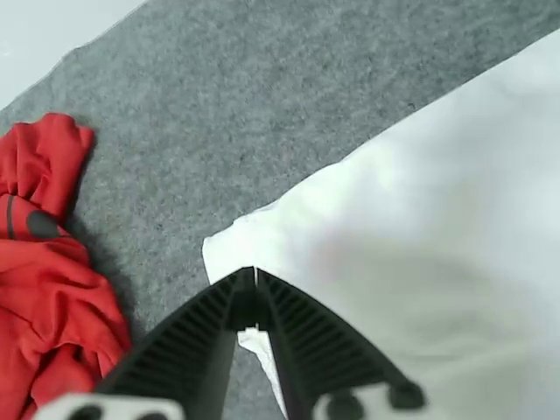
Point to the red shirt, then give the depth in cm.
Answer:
(44,263), 24.4 cm

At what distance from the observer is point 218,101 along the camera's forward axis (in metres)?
0.283

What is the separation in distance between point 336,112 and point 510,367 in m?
0.159

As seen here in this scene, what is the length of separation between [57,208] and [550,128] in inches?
12.11

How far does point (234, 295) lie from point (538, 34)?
0.702 ft

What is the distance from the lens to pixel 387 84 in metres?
0.234

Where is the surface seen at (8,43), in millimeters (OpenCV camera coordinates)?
(-247, -153, 359)

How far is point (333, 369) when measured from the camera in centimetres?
8.5

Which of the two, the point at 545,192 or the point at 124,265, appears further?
the point at 124,265

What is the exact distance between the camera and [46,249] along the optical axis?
0.792 feet

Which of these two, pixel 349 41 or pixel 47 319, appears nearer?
pixel 47 319

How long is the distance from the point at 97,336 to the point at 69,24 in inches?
11.78

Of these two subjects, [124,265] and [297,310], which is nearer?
[297,310]

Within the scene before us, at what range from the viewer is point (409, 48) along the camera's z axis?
0.778 ft

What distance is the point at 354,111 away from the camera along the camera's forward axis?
23.6 cm

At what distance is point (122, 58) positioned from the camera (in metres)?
0.349

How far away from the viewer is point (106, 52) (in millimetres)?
363

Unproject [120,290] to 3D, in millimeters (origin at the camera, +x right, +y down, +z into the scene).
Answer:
(-100, 50, 251)
